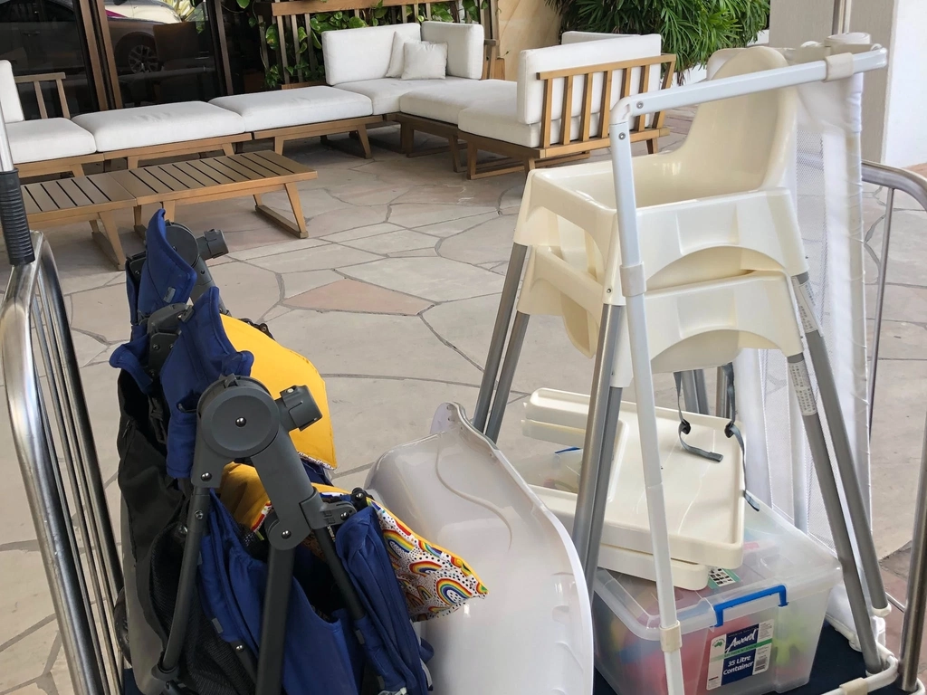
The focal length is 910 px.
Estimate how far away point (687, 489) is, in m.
1.492
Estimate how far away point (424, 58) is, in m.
6.305
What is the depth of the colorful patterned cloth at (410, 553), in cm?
99.2
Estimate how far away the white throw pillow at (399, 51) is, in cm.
644.9
